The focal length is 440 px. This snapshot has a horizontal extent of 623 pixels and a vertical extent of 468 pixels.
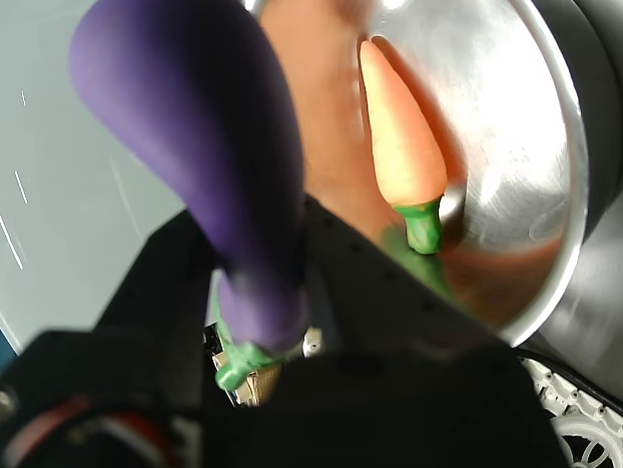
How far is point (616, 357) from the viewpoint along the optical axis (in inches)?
7.78

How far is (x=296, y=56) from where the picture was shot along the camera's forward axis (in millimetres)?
257

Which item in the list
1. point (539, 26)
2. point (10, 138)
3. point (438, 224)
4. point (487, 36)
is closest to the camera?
point (539, 26)

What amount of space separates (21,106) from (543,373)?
0.548m

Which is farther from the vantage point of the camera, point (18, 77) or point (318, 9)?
point (18, 77)

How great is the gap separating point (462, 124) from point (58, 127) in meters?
0.386

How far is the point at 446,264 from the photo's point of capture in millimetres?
261

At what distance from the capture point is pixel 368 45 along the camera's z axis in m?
0.261

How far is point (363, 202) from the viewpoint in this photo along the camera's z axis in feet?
0.964

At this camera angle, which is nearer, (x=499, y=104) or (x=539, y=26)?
(x=539, y=26)

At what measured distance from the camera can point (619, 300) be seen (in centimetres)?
18.9

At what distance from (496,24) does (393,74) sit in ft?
0.265

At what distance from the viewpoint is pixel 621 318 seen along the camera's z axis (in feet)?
0.622

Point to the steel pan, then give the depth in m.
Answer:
(509,126), 0.218 m

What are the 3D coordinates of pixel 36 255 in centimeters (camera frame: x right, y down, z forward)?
(-30.5, 2.3, 40.0)

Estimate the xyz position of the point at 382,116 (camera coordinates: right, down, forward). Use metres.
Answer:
(0.044, -0.073, 0.258)

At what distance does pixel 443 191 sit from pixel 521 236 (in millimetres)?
58

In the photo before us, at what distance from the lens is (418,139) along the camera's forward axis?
0.254 meters
